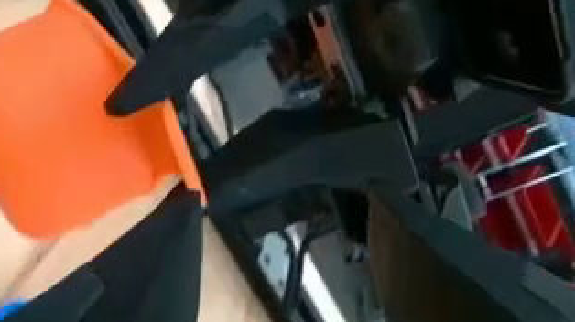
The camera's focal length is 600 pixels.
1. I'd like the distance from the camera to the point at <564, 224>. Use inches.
approx. 172.8 inches
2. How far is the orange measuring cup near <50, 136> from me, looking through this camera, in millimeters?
approx. 145 millimeters
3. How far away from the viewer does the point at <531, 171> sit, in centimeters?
approx. 427.9 centimeters
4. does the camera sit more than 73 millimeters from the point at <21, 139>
yep
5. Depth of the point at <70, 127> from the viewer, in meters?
approx. 0.146 meters
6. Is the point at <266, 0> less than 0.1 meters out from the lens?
nope
